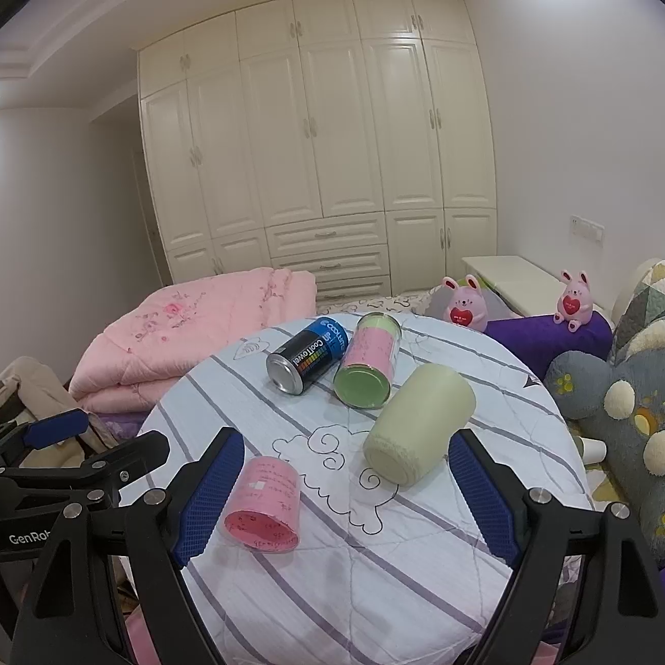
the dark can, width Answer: Maybe 6.2 cm.
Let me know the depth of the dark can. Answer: Close to 39.8 cm.
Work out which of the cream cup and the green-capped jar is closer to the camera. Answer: Looks like the cream cup.
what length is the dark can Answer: Around 12.5 cm long.
